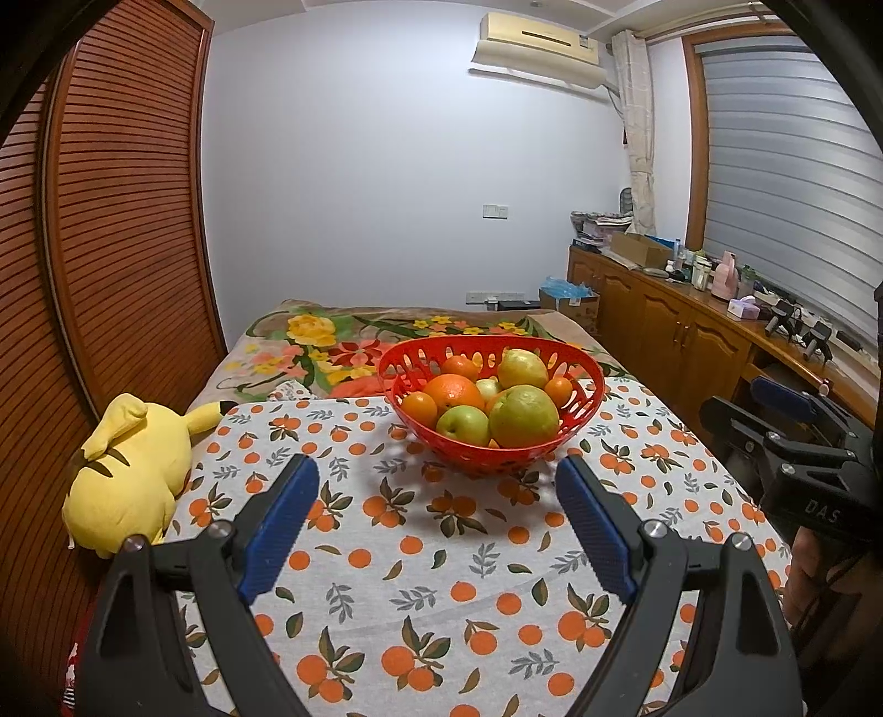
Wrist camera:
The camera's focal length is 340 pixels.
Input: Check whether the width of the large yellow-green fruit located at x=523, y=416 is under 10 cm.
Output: Yes.
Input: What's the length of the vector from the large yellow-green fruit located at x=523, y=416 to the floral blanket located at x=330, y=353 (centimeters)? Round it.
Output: Approximately 104 cm.
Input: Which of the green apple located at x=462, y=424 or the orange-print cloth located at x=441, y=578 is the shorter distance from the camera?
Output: The orange-print cloth.
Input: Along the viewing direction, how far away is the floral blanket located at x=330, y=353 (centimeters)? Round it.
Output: Approximately 120 cm.
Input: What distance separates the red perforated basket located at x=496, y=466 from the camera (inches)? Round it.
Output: Approximately 12 in.
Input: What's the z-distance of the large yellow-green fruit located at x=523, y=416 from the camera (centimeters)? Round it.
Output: Approximately 28 cm.
